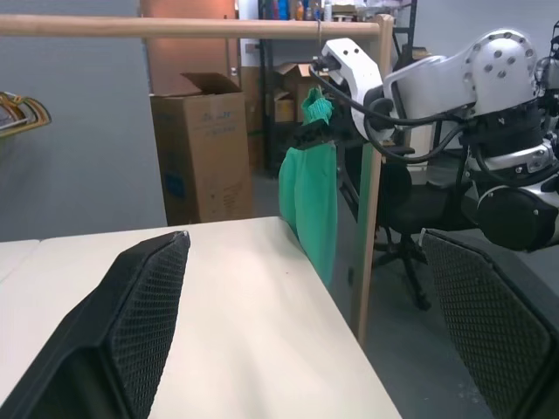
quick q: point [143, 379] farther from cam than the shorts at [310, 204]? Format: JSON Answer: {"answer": false}
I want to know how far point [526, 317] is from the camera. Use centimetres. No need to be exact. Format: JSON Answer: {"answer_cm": 6}
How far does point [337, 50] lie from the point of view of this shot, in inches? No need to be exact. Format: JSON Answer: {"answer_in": 13}
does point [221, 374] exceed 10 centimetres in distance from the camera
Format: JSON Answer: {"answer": true}
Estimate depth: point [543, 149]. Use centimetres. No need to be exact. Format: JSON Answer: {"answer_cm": 27}
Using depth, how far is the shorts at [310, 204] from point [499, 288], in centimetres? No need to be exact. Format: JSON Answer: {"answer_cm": 38}
